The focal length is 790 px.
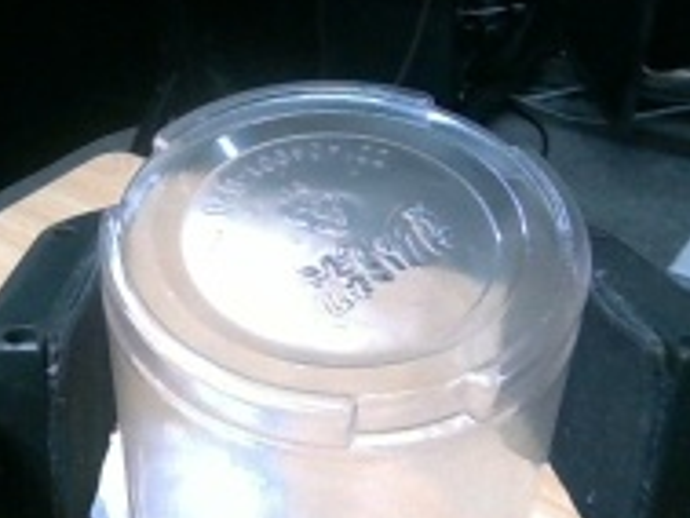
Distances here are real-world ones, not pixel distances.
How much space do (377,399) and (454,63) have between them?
1.637m

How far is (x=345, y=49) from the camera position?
5.272 ft

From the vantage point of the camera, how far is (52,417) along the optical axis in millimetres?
72

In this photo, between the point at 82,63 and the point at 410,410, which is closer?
the point at 410,410

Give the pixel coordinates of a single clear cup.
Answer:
(345, 275)

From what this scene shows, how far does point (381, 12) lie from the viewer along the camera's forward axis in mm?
1546

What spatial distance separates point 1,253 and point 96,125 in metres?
0.912

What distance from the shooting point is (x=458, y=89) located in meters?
1.754

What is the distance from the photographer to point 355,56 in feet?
5.269

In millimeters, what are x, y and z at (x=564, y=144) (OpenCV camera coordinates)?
(498, -267, 1910)

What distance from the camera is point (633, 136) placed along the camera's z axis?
1920mm

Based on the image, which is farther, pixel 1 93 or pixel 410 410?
pixel 1 93

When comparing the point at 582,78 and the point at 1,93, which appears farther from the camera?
the point at 582,78

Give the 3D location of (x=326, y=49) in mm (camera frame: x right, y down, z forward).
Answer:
(-41, -431, 1625)

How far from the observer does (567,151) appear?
6.166 feet

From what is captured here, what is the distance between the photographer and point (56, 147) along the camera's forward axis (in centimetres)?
134.8

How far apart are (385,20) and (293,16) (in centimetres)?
19.4

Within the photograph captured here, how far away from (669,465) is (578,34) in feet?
6.785
